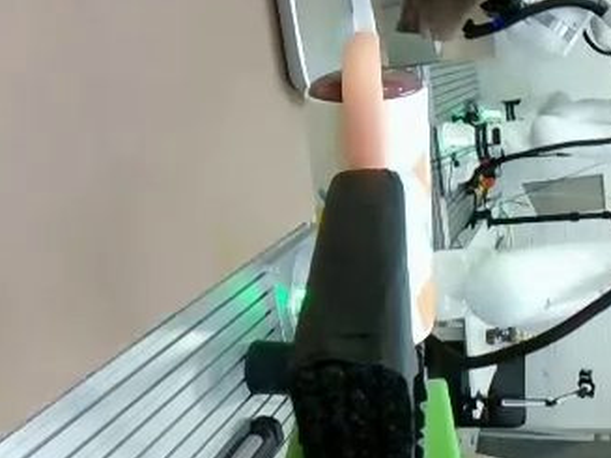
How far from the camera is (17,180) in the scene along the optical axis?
0.41 meters

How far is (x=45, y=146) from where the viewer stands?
0.43 metres

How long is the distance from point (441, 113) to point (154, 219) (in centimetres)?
196.8

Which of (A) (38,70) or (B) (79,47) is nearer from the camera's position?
(A) (38,70)

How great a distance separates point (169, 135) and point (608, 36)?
793 millimetres

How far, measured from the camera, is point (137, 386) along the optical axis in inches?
27.96

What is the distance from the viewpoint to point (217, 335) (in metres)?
0.87

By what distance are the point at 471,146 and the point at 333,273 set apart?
2159 millimetres

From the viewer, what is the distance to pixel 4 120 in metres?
0.40

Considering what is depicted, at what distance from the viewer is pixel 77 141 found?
1.514 ft

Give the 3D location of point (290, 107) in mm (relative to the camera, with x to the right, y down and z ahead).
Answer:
(-19, -142, 781)

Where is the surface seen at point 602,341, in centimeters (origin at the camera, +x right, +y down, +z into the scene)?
(182.5, 68.7, 383.9)

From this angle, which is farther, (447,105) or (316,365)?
(447,105)

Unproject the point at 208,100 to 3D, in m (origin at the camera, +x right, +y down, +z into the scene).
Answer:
(-0.092, -0.120, 0.621)

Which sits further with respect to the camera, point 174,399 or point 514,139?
point 514,139

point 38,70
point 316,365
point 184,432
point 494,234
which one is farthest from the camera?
point 494,234

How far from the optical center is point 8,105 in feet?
1.31

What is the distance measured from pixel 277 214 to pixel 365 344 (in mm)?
644

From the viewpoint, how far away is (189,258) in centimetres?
58.6

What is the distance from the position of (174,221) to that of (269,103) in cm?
22.1

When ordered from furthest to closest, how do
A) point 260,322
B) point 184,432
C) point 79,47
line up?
point 260,322 → point 184,432 → point 79,47

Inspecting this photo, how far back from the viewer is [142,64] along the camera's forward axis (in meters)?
0.53

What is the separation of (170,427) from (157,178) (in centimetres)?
34.8
